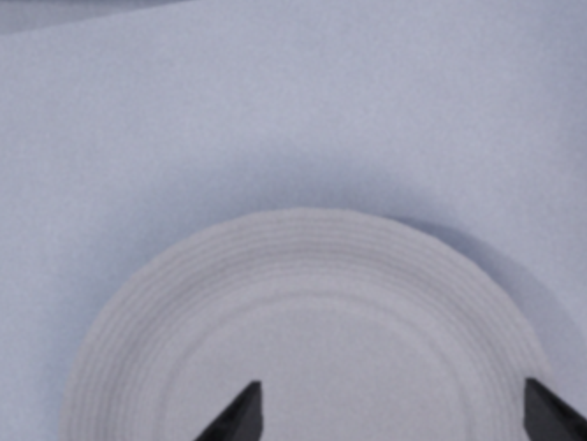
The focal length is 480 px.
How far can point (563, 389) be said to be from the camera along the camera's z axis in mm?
201

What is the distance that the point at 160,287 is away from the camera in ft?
0.674

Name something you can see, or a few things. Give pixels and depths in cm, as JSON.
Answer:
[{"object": "plate", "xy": [354, 438], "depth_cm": 21.5}]

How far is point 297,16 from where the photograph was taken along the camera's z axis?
19.2 cm

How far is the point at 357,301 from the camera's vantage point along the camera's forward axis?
20.2cm

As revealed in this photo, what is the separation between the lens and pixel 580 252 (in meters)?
0.190

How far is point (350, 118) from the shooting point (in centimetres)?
19.6

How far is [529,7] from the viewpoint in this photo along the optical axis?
17.7 centimetres
